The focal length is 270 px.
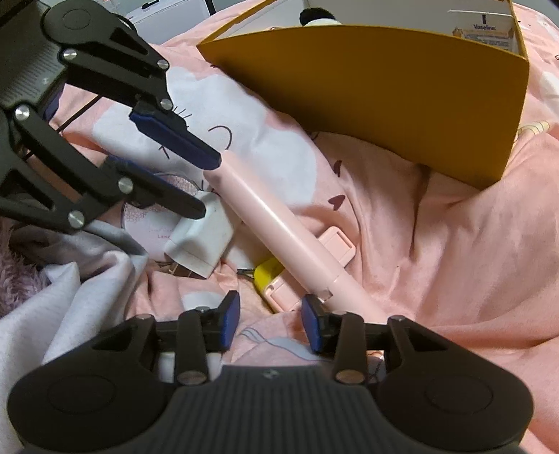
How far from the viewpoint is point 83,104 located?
18.9cm

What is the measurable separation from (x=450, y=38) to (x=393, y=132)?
0.101 meters

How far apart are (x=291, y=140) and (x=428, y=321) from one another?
16.8 cm

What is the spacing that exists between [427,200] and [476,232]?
54 millimetres

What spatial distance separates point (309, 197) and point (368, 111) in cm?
8.5

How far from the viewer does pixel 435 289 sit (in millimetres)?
166

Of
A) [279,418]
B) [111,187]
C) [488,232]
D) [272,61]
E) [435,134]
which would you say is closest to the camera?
[279,418]

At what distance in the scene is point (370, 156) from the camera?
215 mm

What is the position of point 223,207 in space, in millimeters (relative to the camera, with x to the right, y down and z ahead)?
(-40, -14, 187)

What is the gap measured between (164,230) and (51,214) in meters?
0.116

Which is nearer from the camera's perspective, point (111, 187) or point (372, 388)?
point (372, 388)

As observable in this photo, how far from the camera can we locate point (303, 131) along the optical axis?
0.709 feet

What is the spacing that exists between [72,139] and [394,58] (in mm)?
264

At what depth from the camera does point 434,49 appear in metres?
0.108

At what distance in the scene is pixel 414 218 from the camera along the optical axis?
20.0 centimetres

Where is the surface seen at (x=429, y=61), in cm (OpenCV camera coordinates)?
(8.8, -9.6, 11.7)

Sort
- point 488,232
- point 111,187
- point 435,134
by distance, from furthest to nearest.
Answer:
point 435,134
point 488,232
point 111,187

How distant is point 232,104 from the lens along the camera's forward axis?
0.687ft

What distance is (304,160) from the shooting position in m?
0.193

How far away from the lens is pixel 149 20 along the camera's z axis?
0.541 meters

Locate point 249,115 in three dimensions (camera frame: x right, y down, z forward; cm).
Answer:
(-2.5, -9.2, 20.8)

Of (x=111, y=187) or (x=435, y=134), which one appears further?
(x=435, y=134)

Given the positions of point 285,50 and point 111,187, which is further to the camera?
point 285,50
